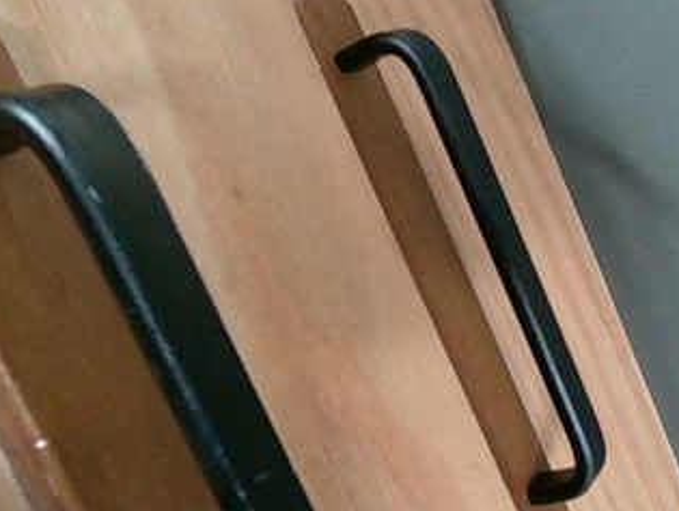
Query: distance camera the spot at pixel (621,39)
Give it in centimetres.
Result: 34.7
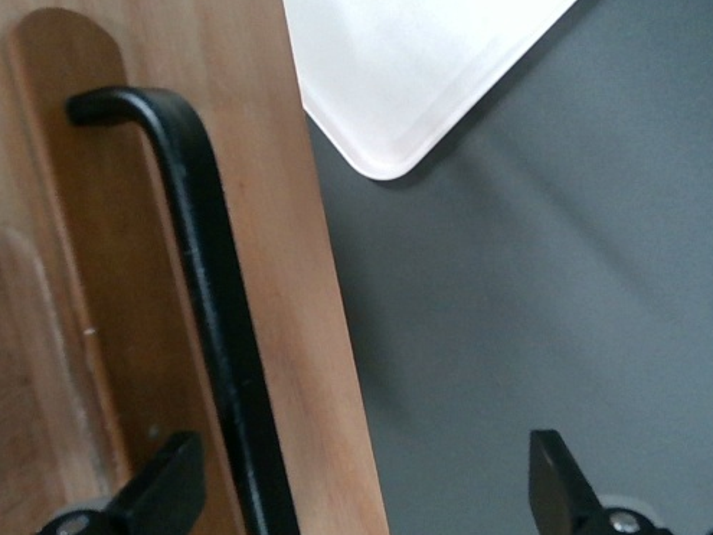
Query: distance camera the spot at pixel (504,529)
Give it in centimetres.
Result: 41.8
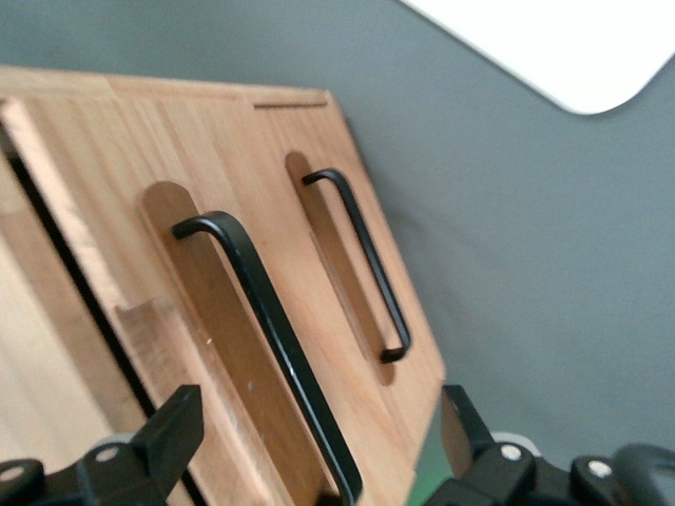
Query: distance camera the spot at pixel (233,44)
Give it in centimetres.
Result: 45.3
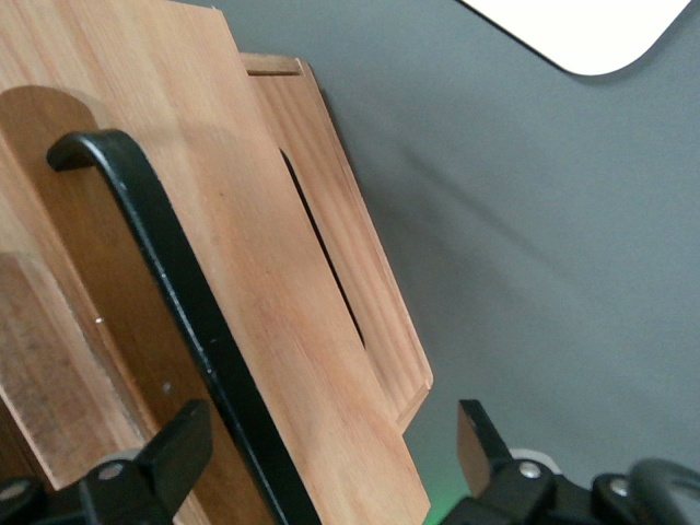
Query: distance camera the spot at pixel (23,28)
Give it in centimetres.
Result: 13.4
